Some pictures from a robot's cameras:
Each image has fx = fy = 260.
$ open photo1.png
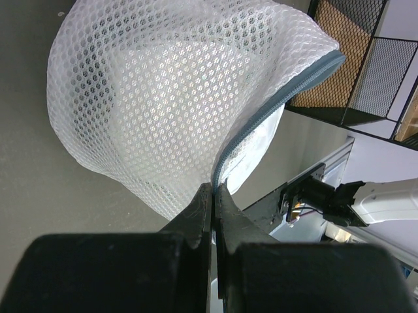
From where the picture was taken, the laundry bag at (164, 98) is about 141 mm away.
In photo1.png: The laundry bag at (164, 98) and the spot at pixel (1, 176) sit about 133 mm from each other.
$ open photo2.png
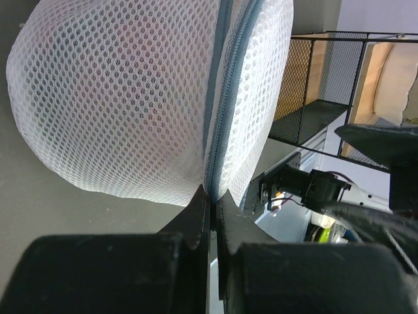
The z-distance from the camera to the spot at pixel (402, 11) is 608 mm.
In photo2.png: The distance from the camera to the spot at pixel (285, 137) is 420 mm.
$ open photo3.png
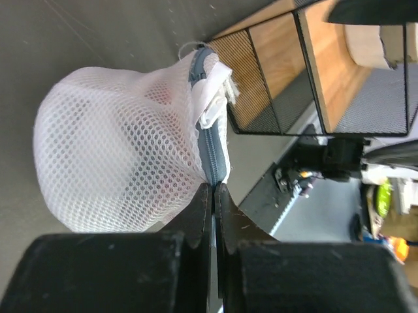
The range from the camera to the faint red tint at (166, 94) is 167 mm.
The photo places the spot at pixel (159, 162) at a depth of 158 mm.
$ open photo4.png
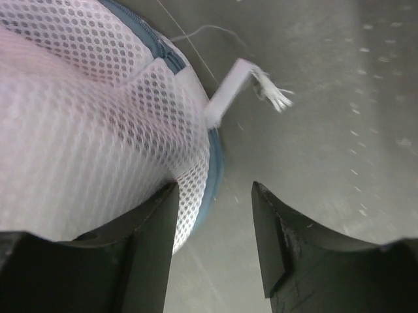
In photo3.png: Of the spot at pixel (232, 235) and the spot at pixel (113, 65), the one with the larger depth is the spot at pixel (113, 65).
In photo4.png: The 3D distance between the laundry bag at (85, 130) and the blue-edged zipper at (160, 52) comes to 57 mm.
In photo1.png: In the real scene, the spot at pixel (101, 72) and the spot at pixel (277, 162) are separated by 380 mm, point to point.
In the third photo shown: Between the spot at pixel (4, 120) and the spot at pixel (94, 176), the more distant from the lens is the spot at pixel (4, 120).
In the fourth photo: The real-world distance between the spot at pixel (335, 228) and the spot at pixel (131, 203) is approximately 154 mm.
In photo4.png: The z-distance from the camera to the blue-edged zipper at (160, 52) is 132 mm.
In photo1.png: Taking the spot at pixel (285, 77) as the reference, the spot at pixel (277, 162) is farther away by 360 mm.
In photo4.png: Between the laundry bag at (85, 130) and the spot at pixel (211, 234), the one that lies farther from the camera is the spot at pixel (211, 234).
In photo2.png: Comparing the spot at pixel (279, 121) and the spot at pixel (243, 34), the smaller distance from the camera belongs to the spot at pixel (243, 34).
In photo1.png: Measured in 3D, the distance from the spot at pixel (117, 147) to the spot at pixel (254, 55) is 95 mm.
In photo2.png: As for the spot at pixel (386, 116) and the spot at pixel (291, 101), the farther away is the spot at pixel (291, 101).
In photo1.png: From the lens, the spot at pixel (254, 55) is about 129 mm away.
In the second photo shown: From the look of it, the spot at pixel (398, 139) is 188 mm from the camera.
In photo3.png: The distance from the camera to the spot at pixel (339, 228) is 824 mm.
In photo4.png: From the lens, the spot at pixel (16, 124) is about 95 mm away.
